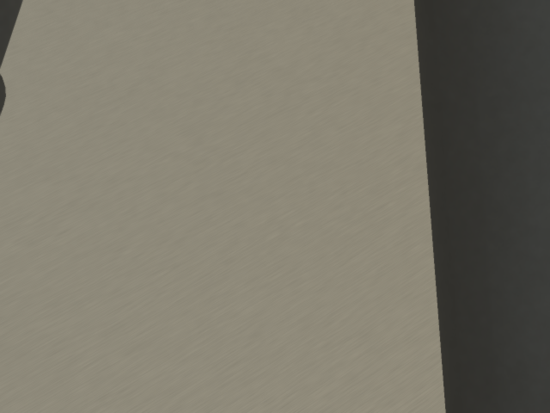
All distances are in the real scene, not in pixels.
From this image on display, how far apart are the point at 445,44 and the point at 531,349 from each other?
10.0cm

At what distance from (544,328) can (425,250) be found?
2.841 ft

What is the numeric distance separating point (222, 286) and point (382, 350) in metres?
0.146

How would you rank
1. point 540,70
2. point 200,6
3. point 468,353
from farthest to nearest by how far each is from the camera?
1. point 200,6
2. point 468,353
3. point 540,70

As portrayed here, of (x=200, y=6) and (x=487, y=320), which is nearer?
(x=487, y=320)

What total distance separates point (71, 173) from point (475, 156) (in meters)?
1.053

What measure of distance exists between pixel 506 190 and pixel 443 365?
0.247 ft

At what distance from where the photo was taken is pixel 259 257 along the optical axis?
1.542 m

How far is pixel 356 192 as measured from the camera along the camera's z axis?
1643 millimetres

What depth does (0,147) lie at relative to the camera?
5.739 feet

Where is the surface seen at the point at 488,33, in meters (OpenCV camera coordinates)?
(0.063, -0.051, 0.649)

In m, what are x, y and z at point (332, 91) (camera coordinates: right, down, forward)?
(0.048, -0.096, 1.842)

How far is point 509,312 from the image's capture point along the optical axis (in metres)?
0.679

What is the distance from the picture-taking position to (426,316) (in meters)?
1.449

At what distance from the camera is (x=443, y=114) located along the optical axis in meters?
0.669

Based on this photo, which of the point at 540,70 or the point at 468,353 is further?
the point at 468,353

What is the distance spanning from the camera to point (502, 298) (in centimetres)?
67.8

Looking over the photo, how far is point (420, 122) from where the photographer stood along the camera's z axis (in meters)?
1.770

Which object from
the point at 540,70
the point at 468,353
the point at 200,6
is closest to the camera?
the point at 540,70

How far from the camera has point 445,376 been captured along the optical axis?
2.336 ft

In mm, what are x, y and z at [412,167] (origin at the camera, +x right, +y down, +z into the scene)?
(105, -30, 1685)

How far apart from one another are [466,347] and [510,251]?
0.129 ft
